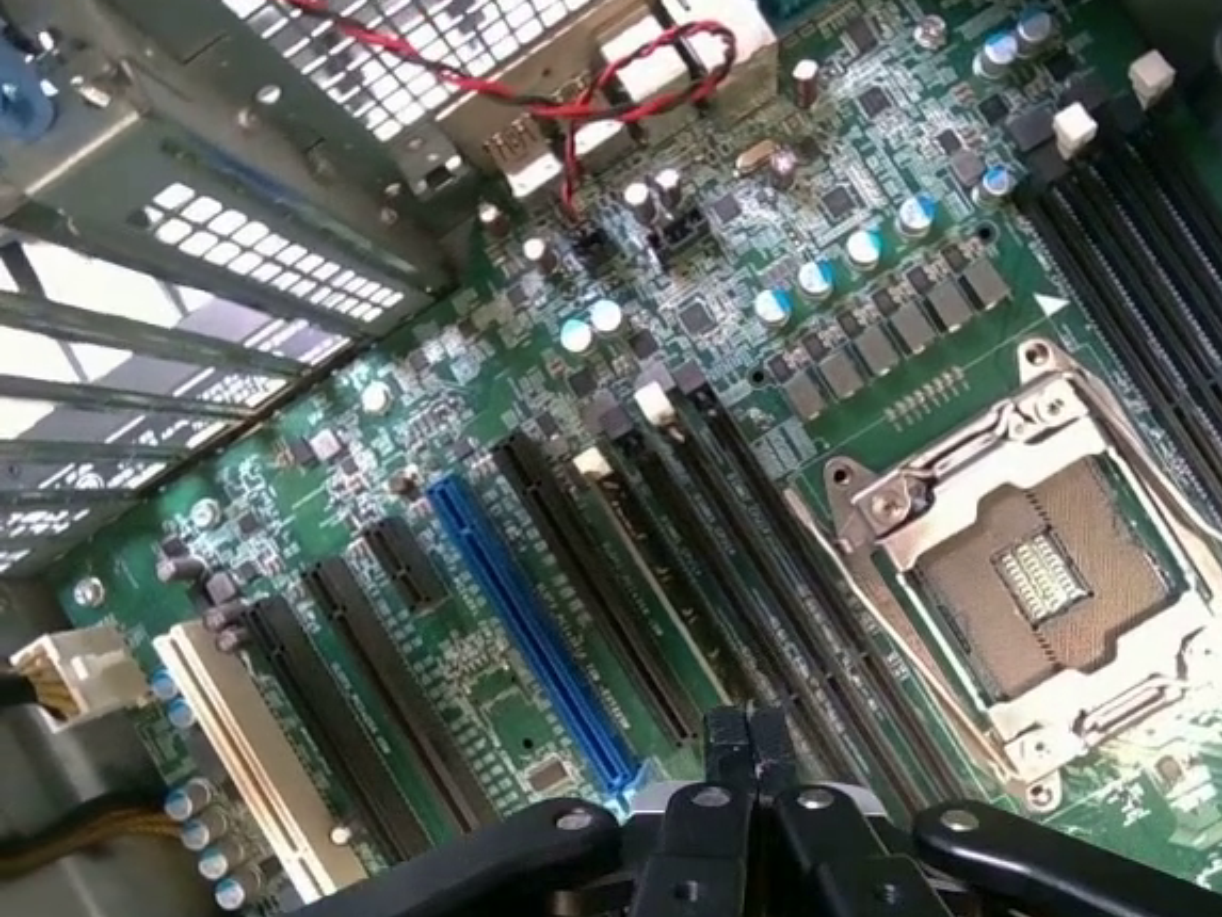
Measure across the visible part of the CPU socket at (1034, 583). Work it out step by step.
Actual size ≈ 7.5 cm
Edge pixels: (916, 662), (1179, 487)
Apparent size = √((1179 - 916)² + (662 - 487)²) = 316 px
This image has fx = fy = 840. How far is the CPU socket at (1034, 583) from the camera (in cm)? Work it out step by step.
Depth = focal length × actual size / apparent size = 840 × 7.5 / 316 = 19.9 cm
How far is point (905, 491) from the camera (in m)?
0.205
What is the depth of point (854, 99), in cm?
21.1
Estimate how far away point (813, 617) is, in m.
0.212
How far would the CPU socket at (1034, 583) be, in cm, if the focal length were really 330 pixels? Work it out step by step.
Depth = focal length × actual size / apparent size = 330 × 7.5 / 316 = 7.8 cm
